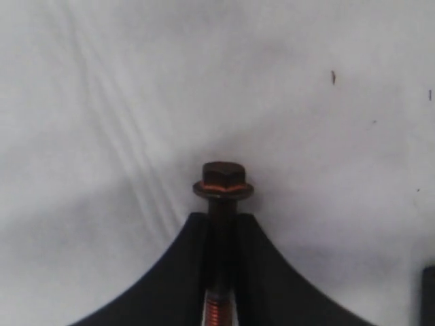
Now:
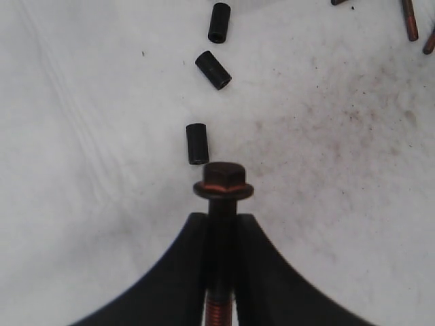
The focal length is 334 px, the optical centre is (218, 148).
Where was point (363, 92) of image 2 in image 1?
out of view
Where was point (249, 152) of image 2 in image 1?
out of view
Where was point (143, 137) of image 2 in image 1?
hidden
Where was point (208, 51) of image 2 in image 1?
out of view
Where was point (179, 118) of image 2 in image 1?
[382, 239]
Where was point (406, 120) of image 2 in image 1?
out of view
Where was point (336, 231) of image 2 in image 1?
out of view
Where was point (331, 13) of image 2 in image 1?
out of view
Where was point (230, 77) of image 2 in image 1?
out of view
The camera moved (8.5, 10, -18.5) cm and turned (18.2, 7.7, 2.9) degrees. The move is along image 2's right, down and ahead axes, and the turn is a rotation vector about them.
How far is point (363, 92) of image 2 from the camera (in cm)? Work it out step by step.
Match in image 1: out of view, so can't triangulate
Estimated depth ≈ 35.5 cm
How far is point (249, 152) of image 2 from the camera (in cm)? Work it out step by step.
Match in image 1: out of view, so can't triangulate
Estimated depth ≈ 31.2 cm
